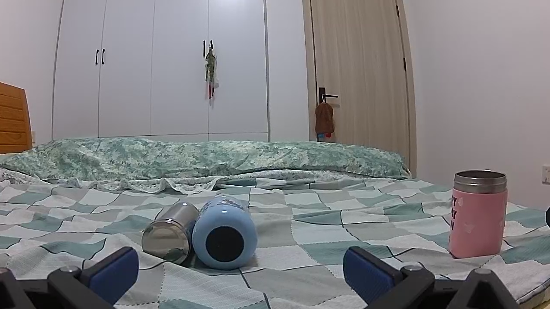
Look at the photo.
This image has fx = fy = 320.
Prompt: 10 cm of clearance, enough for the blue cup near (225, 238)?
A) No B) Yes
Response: B

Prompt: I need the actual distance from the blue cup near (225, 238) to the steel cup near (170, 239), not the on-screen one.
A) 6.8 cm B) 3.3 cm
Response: A

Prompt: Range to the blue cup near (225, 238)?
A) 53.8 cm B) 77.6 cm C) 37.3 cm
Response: C

